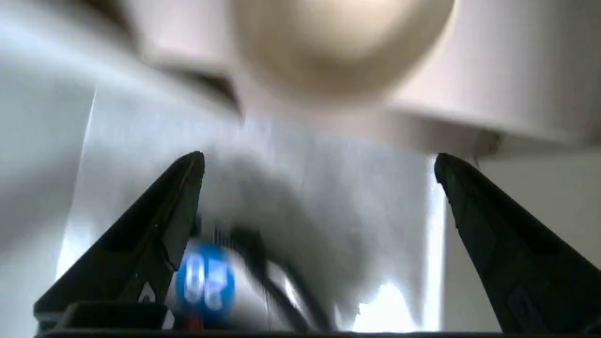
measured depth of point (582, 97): 240 mm
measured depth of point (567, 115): 240 mm
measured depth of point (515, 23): 246 mm
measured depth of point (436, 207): 651 mm
